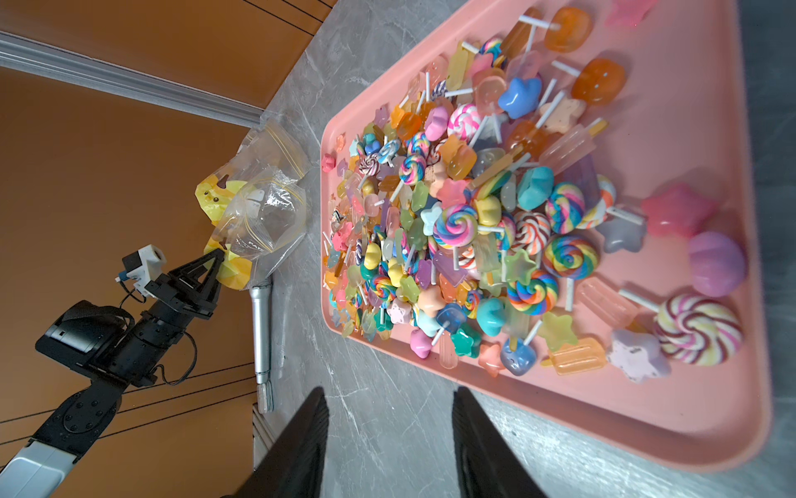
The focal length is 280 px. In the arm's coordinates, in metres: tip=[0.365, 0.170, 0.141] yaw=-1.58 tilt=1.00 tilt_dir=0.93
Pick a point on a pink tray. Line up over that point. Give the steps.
Pink tray: pixel (692, 421)
Where the gripper would land: (545, 341)
Offset right in the image ≈ 0.059 m
Offset up in the image ≈ -0.021 m
Image right, in the arm's axes = (cos(yaw), sin(yaw)) = (cos(-1.58), sin(-1.58)) = (-0.009, -1.000)
Image up, in the arm's axes = (-sin(yaw), cos(yaw)) = (1.000, -0.009)
Move = offset right × image right + offset up × image up = 0.059 × (-0.009, -1.000) + (-0.021) × (1.000, -0.009) = (-0.022, -0.059) m
Target = tip + move = (0.365, 0.170) + (-0.022, -0.059) = (0.343, 0.111) m
Distance to move = √((-0.022)² + (-0.059)²) = 0.063 m
Lined up before the move (within 0.02 m)? 0.063 ≥ 0.02, so no
